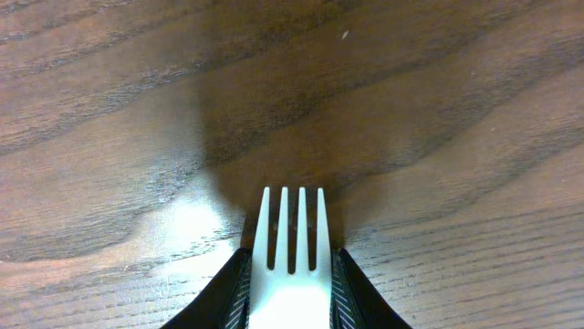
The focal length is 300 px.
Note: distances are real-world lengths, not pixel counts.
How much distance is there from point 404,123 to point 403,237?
0.115ft

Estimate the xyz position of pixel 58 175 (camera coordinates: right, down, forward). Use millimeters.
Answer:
(-67, 4, 85)

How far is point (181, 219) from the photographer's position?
0.292 feet

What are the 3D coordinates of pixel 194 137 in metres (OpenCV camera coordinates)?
(-0.026, -0.007, 0.080)

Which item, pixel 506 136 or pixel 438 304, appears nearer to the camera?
pixel 506 136

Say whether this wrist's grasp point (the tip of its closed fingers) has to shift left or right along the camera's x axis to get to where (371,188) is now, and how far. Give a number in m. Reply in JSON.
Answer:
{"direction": "right", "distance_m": 0.024}

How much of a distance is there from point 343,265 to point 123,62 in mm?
79

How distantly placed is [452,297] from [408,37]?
0.272ft

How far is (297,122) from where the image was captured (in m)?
0.078

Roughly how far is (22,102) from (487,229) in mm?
135

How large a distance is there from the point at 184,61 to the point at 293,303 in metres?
0.076

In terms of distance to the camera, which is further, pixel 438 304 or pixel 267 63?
pixel 438 304

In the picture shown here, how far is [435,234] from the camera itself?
89 millimetres

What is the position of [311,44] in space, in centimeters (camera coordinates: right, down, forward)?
(0.5, -2.9, 7.1)

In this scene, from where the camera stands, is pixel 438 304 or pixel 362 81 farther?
pixel 438 304

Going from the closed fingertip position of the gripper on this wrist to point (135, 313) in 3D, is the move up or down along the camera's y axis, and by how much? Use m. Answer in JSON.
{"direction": "down", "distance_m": 0.018}

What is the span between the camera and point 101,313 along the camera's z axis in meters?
0.103

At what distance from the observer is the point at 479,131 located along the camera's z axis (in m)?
0.077

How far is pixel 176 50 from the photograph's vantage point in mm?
72

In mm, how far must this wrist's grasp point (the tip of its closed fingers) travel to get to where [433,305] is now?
50

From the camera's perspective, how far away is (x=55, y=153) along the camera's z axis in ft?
0.272

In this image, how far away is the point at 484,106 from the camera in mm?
75

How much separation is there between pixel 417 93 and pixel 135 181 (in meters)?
0.081

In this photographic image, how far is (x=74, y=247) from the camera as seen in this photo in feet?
0.308

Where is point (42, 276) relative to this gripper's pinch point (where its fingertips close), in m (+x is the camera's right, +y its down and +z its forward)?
(-0.083, 0.003, 0.004)
